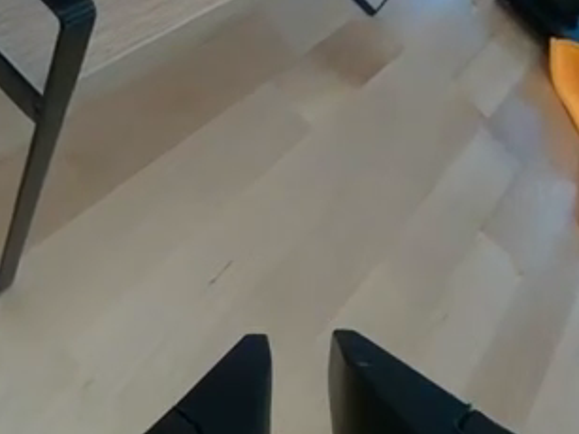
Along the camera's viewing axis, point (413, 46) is 21.8 in out.
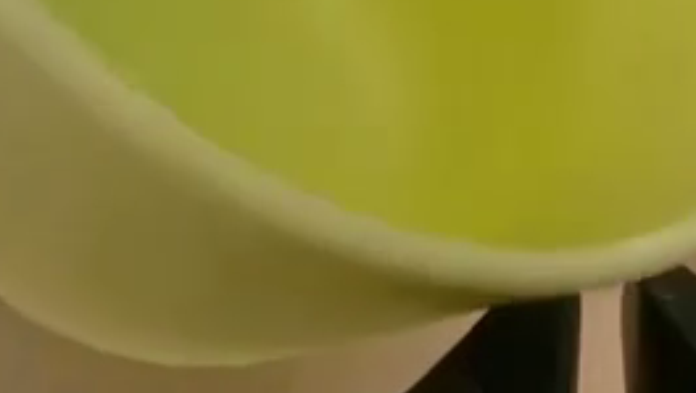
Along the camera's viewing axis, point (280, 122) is 5.5 in out.
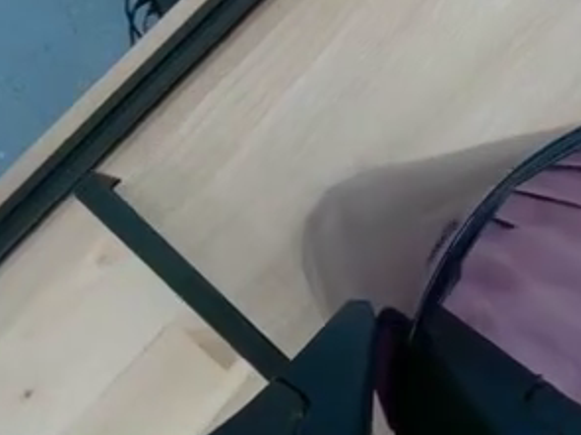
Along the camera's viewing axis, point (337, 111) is 10.2 in out.
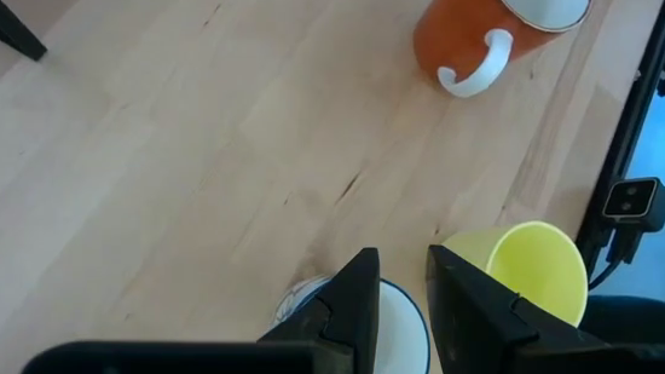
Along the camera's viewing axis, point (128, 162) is 11.3 in out.
